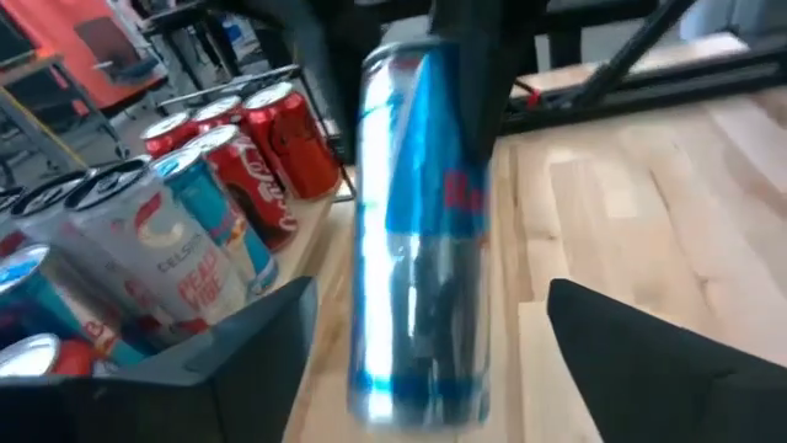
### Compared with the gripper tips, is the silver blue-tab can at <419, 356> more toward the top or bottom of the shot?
Bottom

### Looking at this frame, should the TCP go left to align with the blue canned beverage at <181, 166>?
Yes

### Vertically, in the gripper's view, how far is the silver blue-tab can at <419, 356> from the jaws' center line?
0.026 m down

